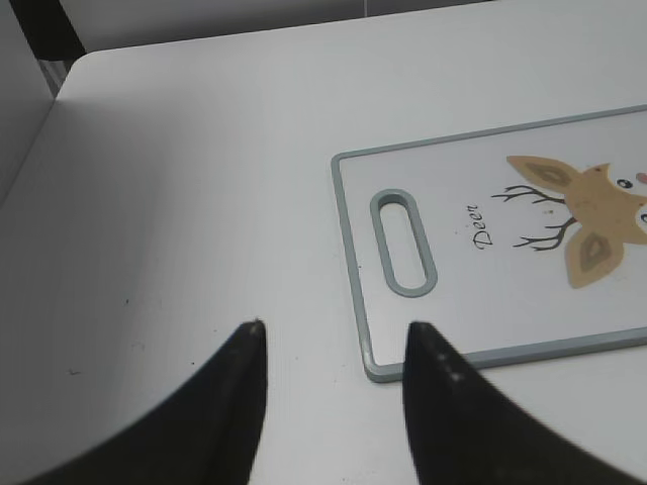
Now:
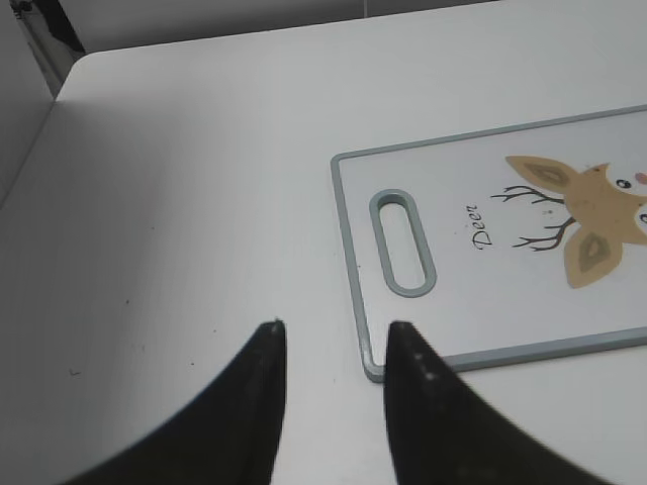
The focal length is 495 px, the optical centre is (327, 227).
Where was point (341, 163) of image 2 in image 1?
[341, 162]
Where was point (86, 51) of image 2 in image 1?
[86, 50]
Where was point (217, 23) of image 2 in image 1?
[218, 23]
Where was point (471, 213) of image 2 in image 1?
[472, 213]
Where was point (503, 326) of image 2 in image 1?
[504, 326]
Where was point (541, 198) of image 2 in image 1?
[542, 198]
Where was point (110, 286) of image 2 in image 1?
[110, 285]
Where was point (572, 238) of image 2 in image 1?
[573, 239]
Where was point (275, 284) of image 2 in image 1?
[275, 284]
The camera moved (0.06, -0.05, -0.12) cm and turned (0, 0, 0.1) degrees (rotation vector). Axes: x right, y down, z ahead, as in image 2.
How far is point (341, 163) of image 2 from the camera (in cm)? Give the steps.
Same point in image 1: (341, 162)
Lens distortion: small
With the camera's turn undone = (341, 162) rotated by (0, 0, -0.1) degrees = (341, 162)
Shift in y = 162 − 163 = -1 px, too small to triangulate
Depth ≈ 47.7 cm
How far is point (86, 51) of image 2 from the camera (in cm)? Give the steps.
Same point in image 1: (86, 50)
Lens distortion: small
With the camera's turn undone = (86, 50) rotated by (0, 0, -0.1) degrees = (86, 50)
Shift in y = 50 − 51 = -1 px, too small to triangulate
Depth ≈ 70.0 cm
